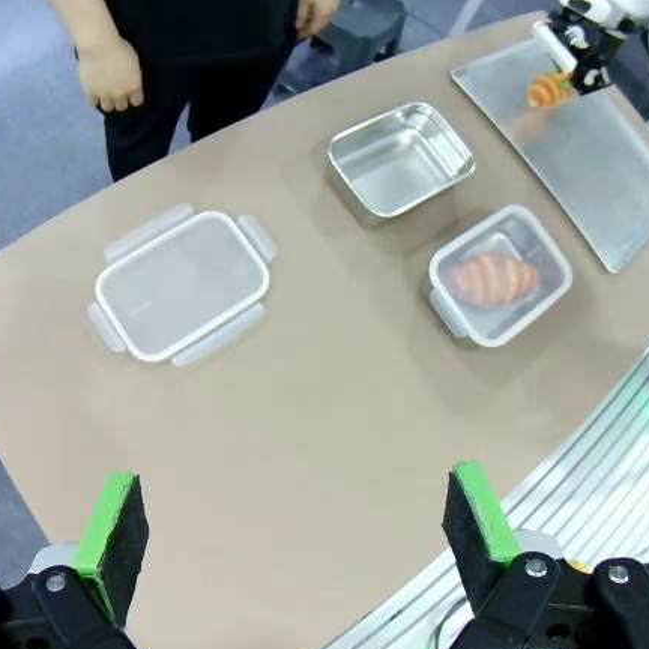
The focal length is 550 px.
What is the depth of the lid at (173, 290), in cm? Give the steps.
Physical span ≈ 18.8 cm
Edge pixels: (115, 327), (250, 243)
Span in the image = √((250 − 115)² + (327 − 243)²) = 159 px
Distance = focal length × physical span ÷ span in the image = 550 × 18.8 ÷ 159 = 65.0 cm
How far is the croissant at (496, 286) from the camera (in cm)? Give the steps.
Physical span ≈ 6.9 cm
Edge pixels: (486, 254), (503, 305)
Span in the image = √((503 − 486)² + (305 − 254)²) = 54 px
Distance = focal length × physical span ÷ span in the image = 550 × 6.9 ÷ 54 = 70.3 cm
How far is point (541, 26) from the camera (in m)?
0.588
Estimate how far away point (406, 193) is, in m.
0.710
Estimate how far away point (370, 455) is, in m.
0.608
